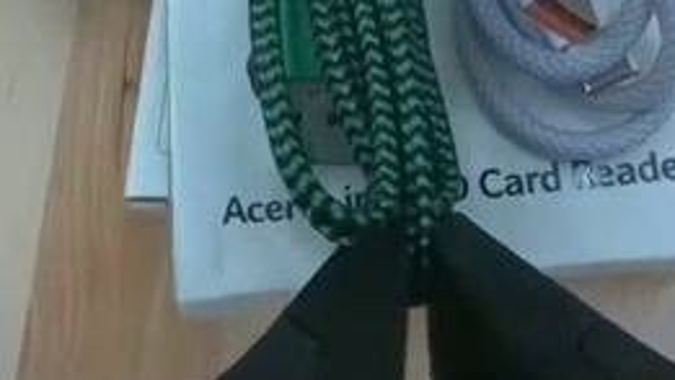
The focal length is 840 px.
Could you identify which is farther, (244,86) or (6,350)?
(6,350)

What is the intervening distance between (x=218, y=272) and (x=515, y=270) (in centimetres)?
5.1

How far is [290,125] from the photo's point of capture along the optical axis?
0.112m

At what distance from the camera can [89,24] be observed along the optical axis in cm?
17.1

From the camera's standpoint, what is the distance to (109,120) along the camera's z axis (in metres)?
0.166

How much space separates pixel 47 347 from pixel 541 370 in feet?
0.384

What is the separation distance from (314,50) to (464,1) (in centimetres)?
2.2

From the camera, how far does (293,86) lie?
11.6 cm

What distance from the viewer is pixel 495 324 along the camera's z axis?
7.6cm

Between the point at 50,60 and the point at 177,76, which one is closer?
the point at 177,76

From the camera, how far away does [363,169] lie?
10.8 cm

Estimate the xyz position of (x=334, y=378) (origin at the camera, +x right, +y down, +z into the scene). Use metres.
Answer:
(0.000, 0.014, 0.065)

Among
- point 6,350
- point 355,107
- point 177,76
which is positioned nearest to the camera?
point 355,107

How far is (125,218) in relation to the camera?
6.38 inches

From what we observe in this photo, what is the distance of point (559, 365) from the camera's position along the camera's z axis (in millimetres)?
68

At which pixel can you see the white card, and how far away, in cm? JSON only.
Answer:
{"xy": [642, 187], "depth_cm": 11.7}

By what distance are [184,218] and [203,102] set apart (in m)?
0.018

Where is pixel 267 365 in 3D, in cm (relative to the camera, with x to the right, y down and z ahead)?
(-0.5, 1.4, 6.7)
